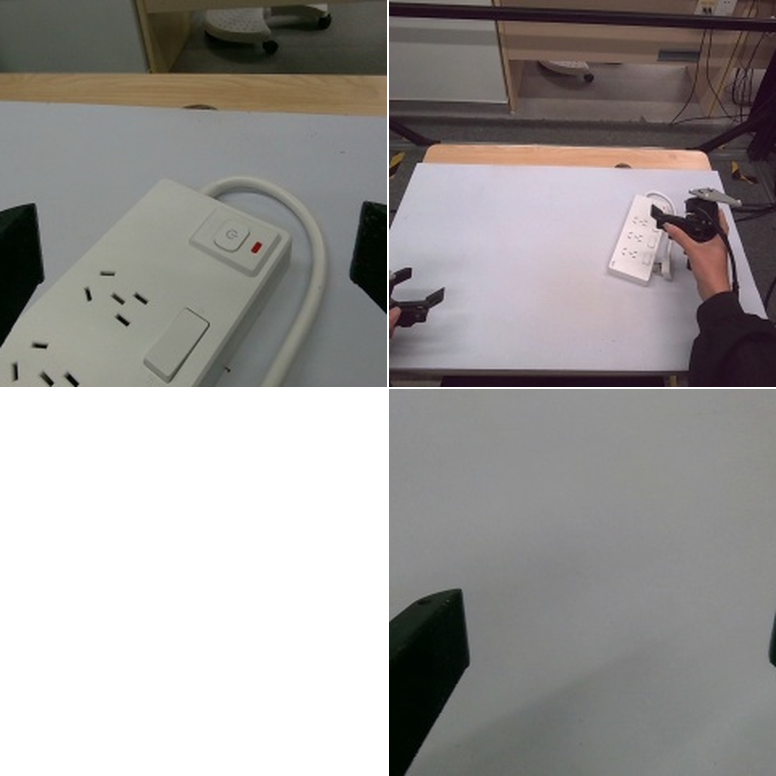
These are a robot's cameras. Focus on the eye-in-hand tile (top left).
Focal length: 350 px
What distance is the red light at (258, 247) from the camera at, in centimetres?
17.3 cm
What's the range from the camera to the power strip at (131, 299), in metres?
0.162 m
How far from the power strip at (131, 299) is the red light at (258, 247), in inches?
2.6 in
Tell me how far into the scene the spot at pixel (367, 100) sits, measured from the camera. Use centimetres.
31.8 cm
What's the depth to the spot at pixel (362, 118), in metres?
0.272 m
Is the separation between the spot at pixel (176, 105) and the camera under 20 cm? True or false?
false
